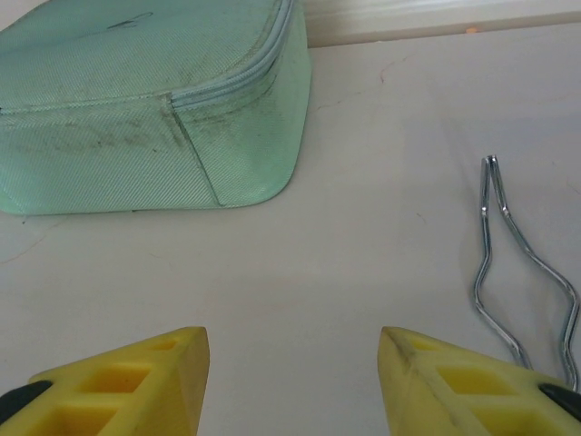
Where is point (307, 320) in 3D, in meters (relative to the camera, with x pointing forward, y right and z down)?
(0.182, 0.009, 0.052)

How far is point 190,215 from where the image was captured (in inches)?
9.73

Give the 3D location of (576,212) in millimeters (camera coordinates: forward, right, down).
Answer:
(196, 160, -3)

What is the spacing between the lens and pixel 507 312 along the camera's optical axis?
16.6 cm

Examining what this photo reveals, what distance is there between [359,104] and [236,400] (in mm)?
243

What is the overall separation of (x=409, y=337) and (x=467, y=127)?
225mm

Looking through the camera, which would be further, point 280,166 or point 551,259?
point 280,166

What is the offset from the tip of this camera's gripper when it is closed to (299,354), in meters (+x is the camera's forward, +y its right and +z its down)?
(0.077, 0.004, 0.032)

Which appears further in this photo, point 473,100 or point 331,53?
point 331,53

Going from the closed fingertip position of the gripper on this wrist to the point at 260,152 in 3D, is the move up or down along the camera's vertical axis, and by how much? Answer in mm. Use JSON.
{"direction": "up", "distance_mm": 73}

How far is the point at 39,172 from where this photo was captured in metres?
0.23

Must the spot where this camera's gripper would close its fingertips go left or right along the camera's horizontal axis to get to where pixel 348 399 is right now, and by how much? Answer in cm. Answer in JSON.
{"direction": "right", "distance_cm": 2.5}

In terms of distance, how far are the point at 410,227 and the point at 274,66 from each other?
0.397 ft

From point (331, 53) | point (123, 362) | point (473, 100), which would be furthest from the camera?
point (331, 53)

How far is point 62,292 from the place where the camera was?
8.71 inches

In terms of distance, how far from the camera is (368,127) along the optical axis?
279 millimetres

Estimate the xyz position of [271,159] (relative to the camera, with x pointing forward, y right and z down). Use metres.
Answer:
(0.222, -0.010, -0.036)

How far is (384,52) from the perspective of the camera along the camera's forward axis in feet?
1.18

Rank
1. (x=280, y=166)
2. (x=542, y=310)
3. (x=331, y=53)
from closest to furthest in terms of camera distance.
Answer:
(x=542, y=310), (x=280, y=166), (x=331, y=53)

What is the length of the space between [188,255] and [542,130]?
10.01 inches

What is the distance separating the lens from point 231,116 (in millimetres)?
190

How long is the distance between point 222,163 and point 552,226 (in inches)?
7.37

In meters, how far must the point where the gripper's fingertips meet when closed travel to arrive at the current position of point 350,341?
0.09

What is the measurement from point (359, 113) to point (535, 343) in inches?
8.08

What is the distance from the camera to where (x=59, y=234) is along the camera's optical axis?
25.7 centimetres

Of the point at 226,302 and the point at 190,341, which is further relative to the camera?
the point at 226,302

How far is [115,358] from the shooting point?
0.239 feet
